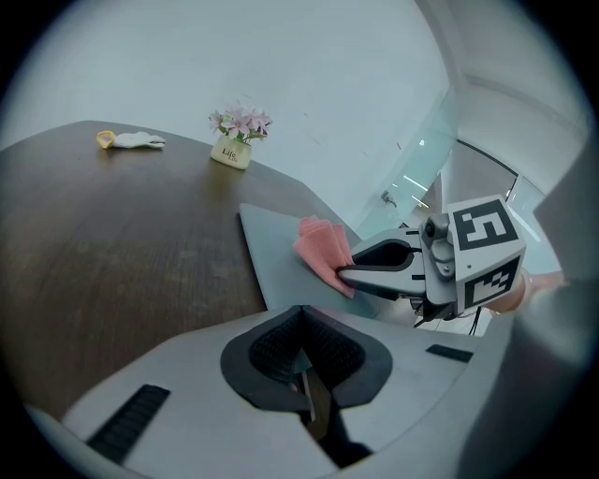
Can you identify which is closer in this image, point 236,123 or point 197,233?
point 197,233

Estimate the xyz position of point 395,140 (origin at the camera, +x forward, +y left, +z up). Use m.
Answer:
(0.881, -0.768, 0.792)

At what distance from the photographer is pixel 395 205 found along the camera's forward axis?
113.8cm

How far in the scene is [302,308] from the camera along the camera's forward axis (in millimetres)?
104

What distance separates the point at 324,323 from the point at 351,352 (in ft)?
0.08

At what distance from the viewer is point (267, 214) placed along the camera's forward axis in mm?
229

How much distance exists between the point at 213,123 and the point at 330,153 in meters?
0.67

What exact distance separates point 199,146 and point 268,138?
1.050 ft

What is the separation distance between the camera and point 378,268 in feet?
0.49

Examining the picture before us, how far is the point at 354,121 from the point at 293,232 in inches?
35.55

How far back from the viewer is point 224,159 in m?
0.36

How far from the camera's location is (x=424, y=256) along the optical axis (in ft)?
0.41

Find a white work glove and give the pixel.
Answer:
(130, 140)

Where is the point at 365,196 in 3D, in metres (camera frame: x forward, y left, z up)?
(1.112, -0.551, 0.353)

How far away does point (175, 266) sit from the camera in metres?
0.10

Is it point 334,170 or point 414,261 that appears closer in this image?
point 414,261

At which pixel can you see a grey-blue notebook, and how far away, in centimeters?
(277, 250), 17.5 centimeters

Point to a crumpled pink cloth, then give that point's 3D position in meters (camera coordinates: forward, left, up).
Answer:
(321, 246), at (0.169, -0.026, -0.010)

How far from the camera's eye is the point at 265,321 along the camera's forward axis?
80mm

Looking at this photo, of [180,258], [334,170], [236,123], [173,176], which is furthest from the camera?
[334,170]
